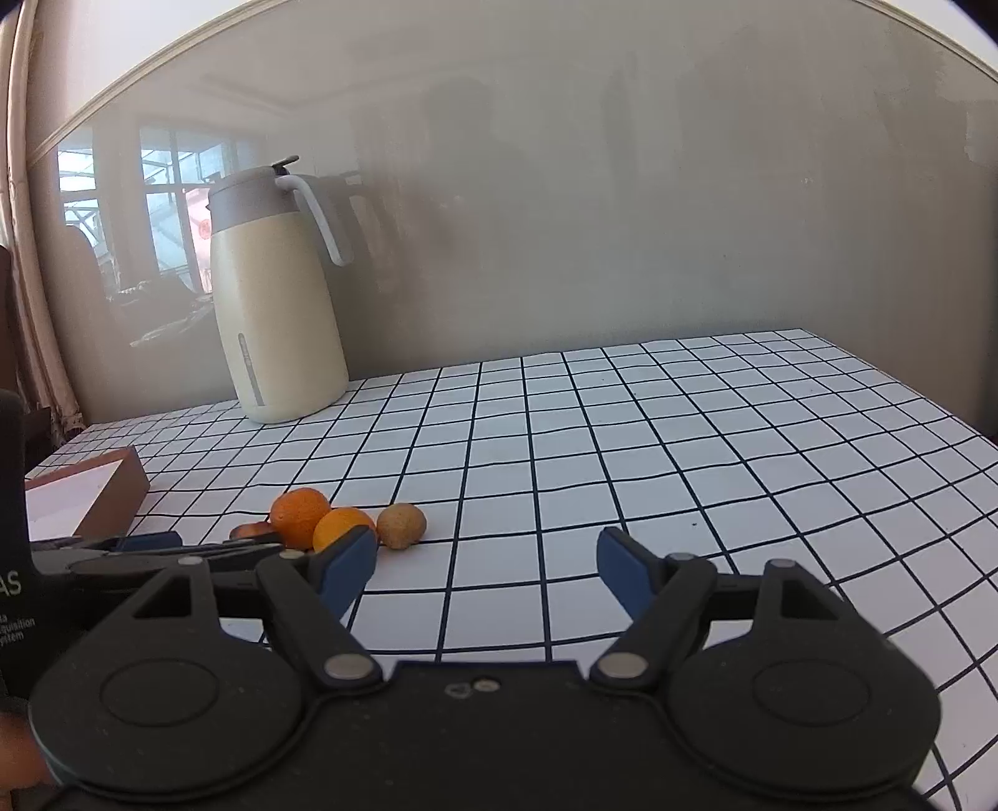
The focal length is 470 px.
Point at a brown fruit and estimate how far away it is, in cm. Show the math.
Pixel: (402, 526)
Opposite edges: (401, 503), (401, 549)
Size in pixels = 549 − 503 = 46 px
True size ≈ 2.6 cm
Distance from the camera = focal length × true size / size in pixels = 470 × 2.6 / 46 = 26.6 cm
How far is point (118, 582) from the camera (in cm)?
10.4
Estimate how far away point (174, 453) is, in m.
0.435
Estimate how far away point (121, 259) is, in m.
0.527
